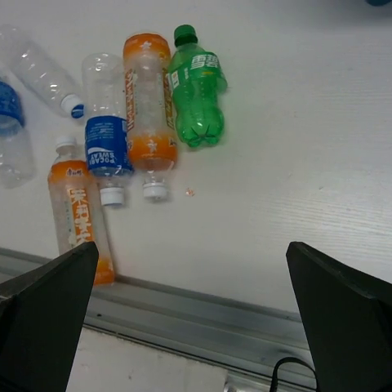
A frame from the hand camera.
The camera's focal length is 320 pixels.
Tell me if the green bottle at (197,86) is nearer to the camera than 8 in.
No
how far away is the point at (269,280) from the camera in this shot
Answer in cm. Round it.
38 cm, roughly.
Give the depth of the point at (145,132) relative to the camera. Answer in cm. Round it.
About 39 cm.
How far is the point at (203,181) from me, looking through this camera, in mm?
421 mm from the camera.
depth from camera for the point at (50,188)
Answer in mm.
The depth is 440 mm.
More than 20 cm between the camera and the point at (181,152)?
Yes
